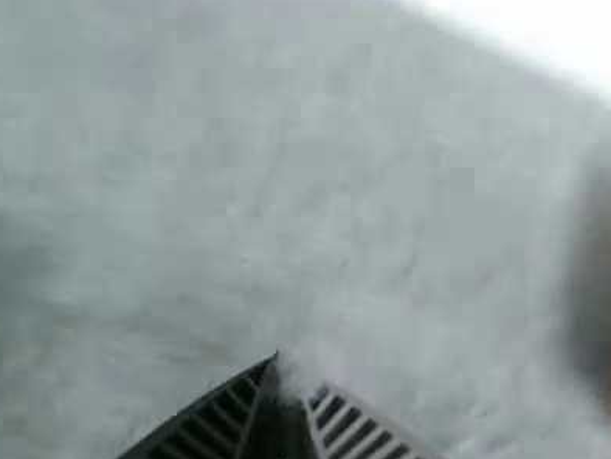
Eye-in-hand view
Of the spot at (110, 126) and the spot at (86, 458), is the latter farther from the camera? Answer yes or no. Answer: no
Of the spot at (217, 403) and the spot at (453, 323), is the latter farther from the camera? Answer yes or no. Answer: yes
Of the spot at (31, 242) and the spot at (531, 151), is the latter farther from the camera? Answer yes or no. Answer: yes
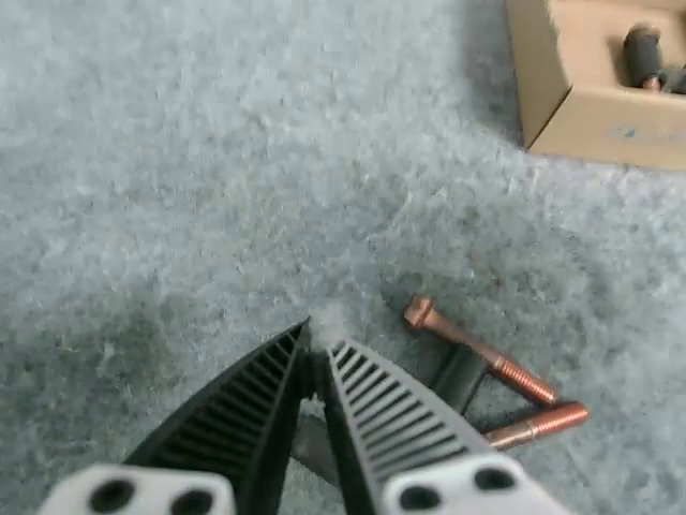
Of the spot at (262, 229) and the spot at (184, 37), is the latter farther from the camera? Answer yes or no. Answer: yes
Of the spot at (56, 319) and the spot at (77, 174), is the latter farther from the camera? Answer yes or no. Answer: yes
